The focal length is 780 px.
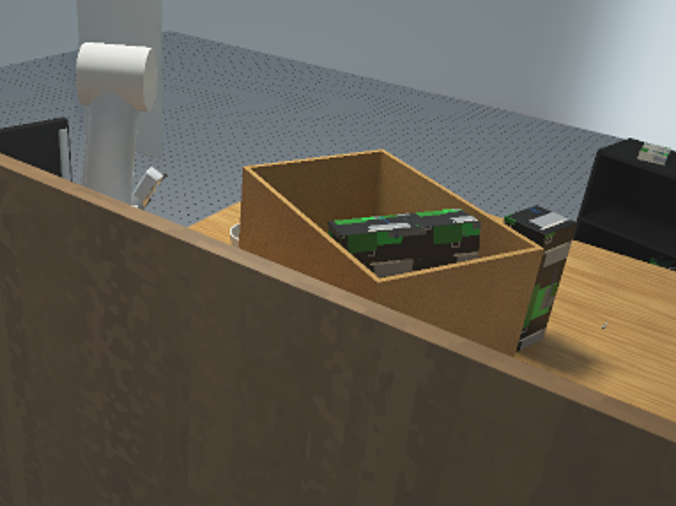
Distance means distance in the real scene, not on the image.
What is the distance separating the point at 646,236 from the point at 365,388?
2039 millimetres

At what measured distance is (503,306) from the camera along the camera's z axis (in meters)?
1.073

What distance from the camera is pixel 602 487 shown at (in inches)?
19.99

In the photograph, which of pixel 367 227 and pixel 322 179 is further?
pixel 322 179

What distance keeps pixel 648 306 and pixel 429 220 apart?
0.536 m

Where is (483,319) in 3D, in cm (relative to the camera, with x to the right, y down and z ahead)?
(19.3, 8.9, 106.4)

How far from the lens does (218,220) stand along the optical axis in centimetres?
153.6

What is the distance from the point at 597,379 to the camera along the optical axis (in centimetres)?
119.6

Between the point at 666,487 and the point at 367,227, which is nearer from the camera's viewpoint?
the point at 666,487

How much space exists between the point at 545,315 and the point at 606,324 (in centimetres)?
14.8

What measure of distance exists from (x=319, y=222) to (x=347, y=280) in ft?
1.162

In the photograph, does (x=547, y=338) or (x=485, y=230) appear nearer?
(x=485, y=230)

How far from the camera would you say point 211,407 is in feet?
2.247

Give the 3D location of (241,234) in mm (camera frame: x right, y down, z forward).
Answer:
(-156, -30, 1255)

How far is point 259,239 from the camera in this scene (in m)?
1.199

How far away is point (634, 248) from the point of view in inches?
103.02

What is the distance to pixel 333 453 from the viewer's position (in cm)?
62.4
